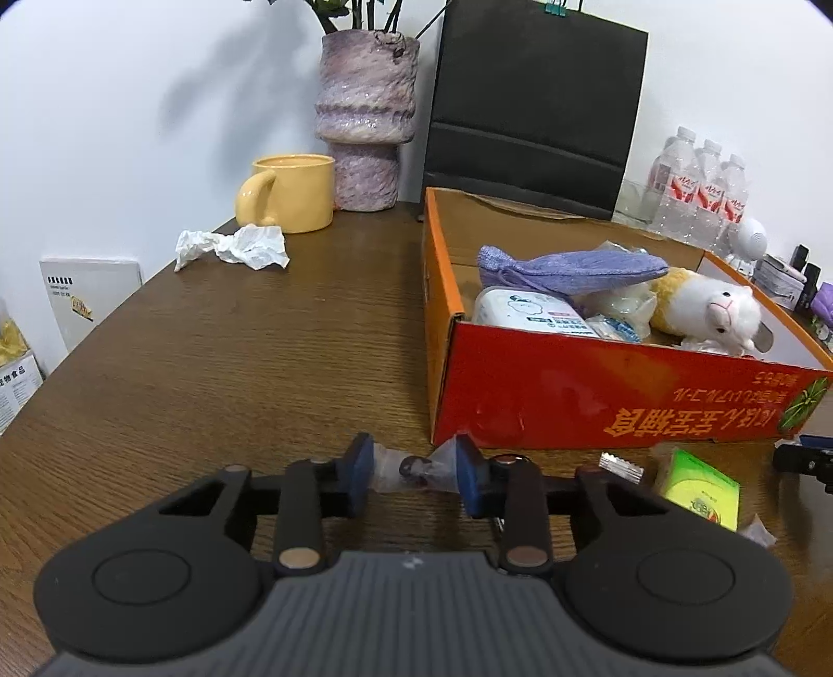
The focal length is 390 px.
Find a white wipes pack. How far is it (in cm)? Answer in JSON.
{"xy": [526, 310], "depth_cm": 21.2}
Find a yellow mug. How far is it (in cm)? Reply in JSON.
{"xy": [291, 193], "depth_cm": 37.0}
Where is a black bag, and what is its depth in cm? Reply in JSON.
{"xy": [536, 104], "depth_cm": 38.8}
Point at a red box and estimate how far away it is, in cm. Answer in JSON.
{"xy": [572, 401], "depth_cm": 16.2}
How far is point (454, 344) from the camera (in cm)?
14.3
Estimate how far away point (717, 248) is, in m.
0.517
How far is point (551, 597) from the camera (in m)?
0.048
